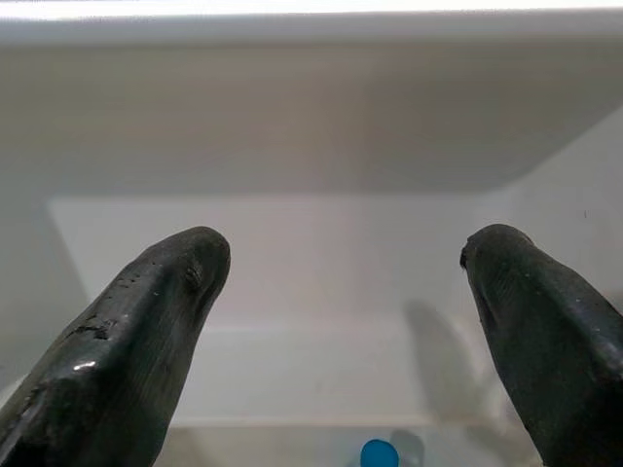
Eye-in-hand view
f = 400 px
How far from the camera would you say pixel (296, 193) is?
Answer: 168 millimeters
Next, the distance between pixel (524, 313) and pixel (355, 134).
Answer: 94 millimeters
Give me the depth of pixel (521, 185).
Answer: 156 millimeters
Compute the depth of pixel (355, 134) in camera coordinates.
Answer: 149 millimeters
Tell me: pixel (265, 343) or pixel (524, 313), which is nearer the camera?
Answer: Pixel (524, 313)
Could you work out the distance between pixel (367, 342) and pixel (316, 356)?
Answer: 28 millimeters
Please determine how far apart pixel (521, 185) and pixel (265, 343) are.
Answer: 143 millimeters
